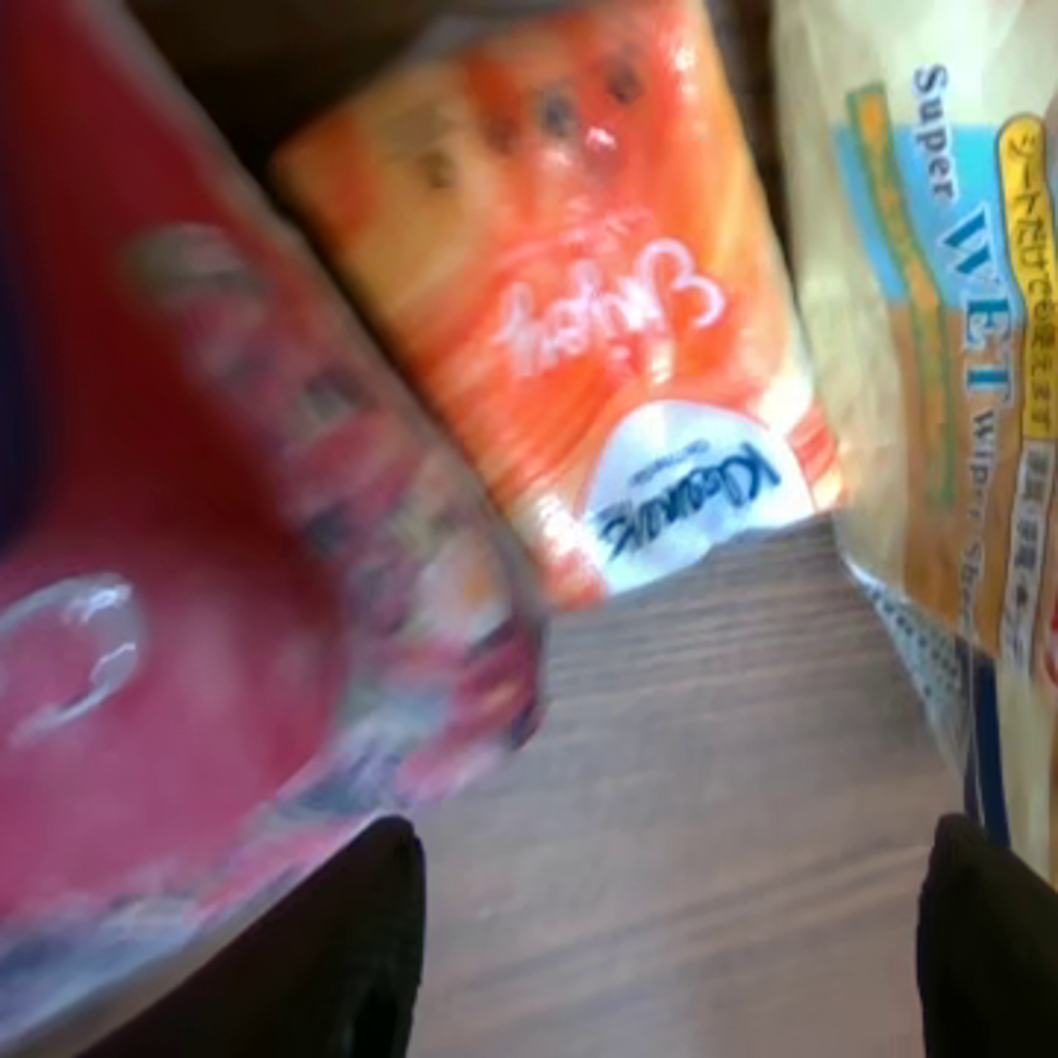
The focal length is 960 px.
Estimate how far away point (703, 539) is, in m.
0.141
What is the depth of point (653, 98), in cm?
11.2
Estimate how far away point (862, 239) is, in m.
0.123
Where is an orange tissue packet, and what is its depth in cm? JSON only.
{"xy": [565, 324], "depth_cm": 11.9}
